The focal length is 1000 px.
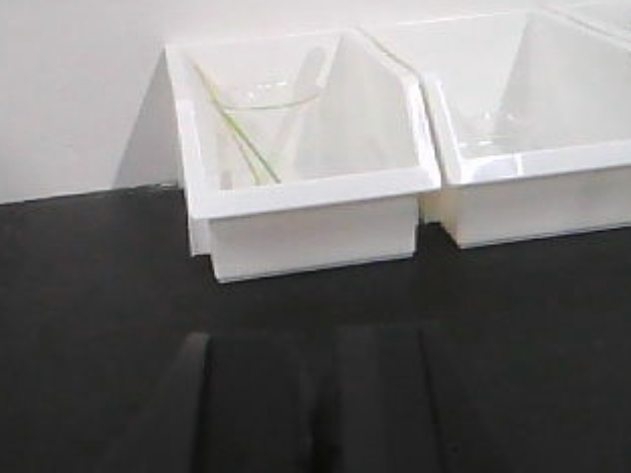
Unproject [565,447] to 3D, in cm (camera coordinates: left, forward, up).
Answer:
(-11.1, 45.4, -9.3)

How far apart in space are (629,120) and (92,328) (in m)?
0.371

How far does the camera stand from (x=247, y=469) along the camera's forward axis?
0.302 ft

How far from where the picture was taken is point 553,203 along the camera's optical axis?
0.649 meters

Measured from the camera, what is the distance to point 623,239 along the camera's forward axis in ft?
2.146

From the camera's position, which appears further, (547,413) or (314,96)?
(314,96)

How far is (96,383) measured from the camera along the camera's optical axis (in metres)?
0.530

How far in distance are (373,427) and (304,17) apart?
725mm

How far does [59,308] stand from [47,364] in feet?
0.219

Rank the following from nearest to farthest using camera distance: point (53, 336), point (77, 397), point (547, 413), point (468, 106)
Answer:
point (547, 413) → point (77, 397) → point (53, 336) → point (468, 106)

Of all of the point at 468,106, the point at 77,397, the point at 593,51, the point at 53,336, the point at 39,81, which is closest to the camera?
the point at 77,397

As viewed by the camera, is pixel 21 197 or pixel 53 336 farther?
pixel 21 197

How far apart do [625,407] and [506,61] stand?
1.364 feet

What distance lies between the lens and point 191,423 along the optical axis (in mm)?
98

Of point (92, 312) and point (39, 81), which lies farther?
point (39, 81)

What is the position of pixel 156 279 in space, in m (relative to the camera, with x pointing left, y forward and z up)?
(0.102, 0.642, -0.028)

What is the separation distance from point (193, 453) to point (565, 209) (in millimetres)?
590

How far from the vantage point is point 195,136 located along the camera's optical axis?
1.968ft

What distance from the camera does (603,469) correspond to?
43.8cm

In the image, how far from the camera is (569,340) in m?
0.539

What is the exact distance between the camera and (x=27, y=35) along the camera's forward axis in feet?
2.482

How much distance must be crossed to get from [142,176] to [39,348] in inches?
10.78

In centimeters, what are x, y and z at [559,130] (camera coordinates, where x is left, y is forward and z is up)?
(-18.5, 75.6, 8.1)
